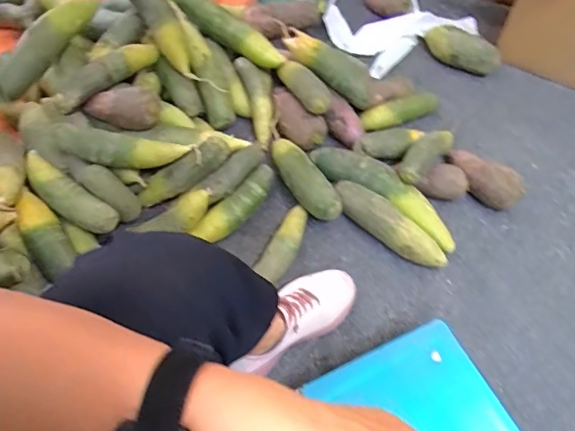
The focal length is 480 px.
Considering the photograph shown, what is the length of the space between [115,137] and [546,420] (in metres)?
0.79

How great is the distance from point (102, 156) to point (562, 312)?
0.78 metres

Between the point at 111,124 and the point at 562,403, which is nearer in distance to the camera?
the point at 562,403

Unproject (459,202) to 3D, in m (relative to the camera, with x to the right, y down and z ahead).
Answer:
(0.314, -0.024, 0.870)

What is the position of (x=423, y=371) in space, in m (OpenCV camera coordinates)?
(0.176, 0.202, 0.612)

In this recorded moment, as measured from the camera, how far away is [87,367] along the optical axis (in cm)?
22.2

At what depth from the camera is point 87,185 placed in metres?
0.80

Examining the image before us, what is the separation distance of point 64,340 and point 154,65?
2.566 ft

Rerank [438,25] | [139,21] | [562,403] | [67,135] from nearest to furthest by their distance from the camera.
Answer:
[562,403]
[67,135]
[139,21]
[438,25]

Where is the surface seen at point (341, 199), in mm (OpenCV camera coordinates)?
(94, -27, 825)

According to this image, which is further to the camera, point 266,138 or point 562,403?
point 266,138

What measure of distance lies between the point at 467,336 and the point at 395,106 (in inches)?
18.64

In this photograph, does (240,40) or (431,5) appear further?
(431,5)

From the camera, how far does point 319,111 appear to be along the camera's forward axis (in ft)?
2.88

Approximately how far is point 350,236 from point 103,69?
51.4 cm

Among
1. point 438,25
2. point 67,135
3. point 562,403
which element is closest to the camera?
point 562,403

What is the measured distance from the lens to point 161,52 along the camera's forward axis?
0.90 m

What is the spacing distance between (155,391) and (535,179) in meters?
0.90

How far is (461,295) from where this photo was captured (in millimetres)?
775

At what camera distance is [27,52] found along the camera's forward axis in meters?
0.79

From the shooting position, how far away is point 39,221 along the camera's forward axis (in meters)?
0.74

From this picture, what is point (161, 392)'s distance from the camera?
0.22 meters

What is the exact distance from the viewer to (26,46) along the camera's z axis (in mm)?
798
